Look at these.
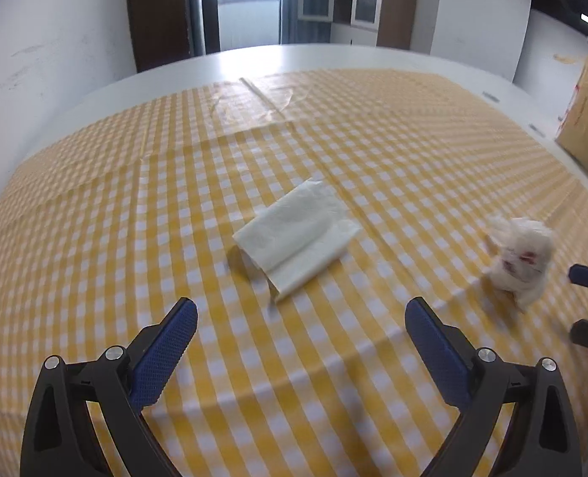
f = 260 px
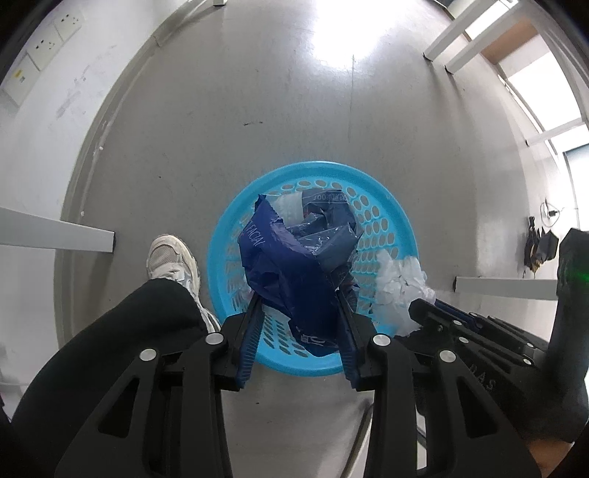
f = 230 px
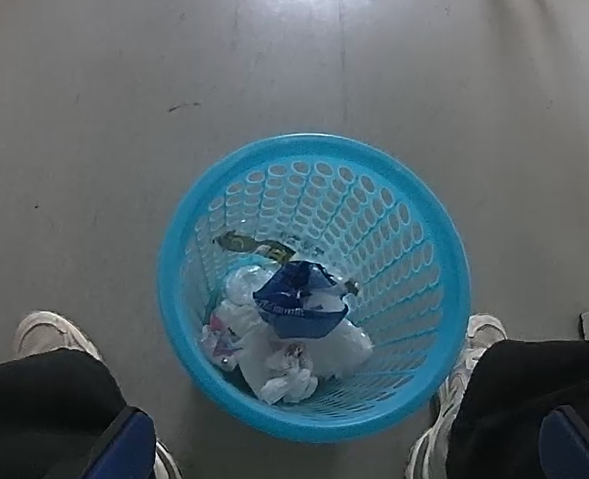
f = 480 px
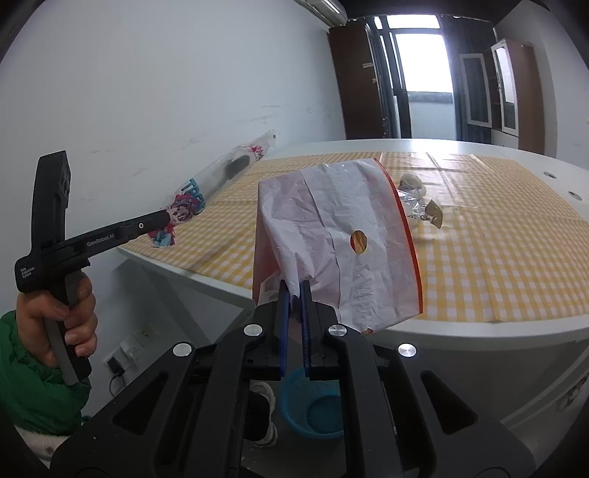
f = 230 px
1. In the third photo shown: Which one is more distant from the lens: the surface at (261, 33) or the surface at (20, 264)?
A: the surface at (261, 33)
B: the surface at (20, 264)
A
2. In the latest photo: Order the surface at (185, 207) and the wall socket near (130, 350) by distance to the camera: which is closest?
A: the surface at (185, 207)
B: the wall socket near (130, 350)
A
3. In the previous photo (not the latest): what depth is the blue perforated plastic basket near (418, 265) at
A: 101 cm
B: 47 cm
B
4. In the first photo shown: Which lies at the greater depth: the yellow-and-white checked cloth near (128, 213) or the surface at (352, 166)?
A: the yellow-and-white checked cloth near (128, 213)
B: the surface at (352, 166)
B
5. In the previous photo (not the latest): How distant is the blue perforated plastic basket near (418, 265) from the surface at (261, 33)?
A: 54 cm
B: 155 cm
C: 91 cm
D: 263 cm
A
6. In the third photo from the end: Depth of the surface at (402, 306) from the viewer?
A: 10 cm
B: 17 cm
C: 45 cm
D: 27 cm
B
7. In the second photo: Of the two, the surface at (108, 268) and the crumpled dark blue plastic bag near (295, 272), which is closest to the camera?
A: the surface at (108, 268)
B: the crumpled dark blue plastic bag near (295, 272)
B
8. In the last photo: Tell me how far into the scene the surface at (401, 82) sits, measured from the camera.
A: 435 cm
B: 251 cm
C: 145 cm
B
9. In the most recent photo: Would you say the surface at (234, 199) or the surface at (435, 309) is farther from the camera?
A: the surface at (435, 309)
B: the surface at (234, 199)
B
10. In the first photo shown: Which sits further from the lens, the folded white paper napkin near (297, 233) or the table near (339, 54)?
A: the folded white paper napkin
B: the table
B
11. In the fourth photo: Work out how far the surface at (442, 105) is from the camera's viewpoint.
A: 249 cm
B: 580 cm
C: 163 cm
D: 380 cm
A
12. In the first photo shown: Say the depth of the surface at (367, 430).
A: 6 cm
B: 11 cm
B
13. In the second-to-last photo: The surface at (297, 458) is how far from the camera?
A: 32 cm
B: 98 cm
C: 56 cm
C
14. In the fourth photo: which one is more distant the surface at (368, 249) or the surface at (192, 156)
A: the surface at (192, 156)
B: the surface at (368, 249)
A
